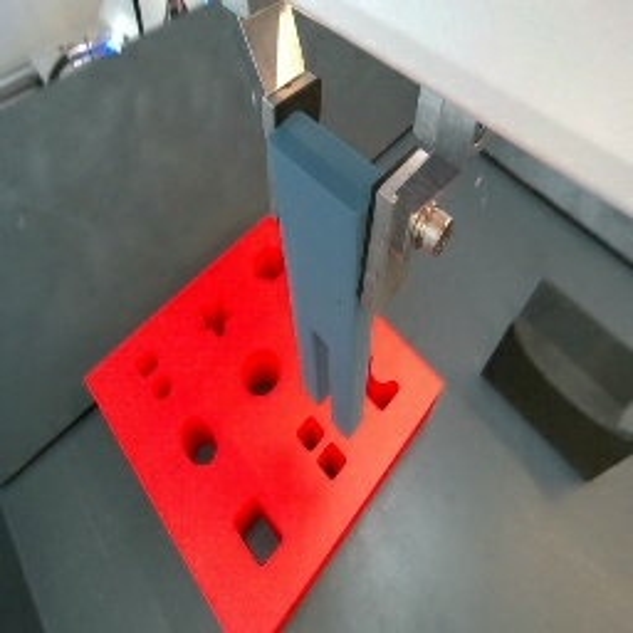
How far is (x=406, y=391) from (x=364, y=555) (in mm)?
111

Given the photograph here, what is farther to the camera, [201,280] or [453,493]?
[201,280]

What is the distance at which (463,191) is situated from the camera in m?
0.521

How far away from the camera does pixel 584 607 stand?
0.315m

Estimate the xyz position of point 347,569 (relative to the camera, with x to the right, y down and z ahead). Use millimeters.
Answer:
(32, 158, 324)

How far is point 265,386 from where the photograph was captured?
38.8 cm

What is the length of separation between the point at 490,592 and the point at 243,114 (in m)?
0.426

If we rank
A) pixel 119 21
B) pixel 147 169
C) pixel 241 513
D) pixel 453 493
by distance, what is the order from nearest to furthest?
pixel 241 513 < pixel 453 493 < pixel 147 169 < pixel 119 21

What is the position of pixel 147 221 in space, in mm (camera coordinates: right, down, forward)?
(-164, -75, 391)

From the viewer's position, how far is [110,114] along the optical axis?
0.368 meters

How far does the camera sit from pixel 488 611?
0.313 meters

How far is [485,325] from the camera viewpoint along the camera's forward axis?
1.413 ft

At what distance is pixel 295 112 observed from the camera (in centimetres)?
13.4

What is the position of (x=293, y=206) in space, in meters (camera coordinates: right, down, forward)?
(-0.006, -0.030, 0.137)

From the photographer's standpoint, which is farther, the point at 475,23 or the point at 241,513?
the point at 241,513

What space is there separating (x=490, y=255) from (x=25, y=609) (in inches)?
20.89

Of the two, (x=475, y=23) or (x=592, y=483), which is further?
(x=592, y=483)

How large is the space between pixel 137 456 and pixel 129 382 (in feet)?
0.177

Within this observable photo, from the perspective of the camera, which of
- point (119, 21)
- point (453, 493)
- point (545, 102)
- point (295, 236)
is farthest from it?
point (119, 21)

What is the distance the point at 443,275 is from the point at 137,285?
13.44 inches

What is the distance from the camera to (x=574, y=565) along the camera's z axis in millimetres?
328

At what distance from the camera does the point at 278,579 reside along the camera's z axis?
0.277 meters

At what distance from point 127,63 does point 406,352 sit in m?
0.339
